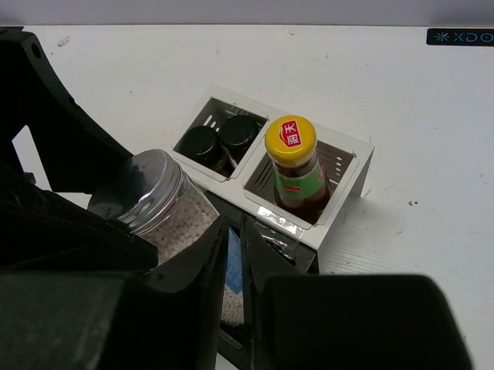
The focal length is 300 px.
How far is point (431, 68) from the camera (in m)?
0.432
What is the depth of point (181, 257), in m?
0.095
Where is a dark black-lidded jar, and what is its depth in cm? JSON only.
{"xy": [239, 131], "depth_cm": 30.5}
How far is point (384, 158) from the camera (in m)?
0.398
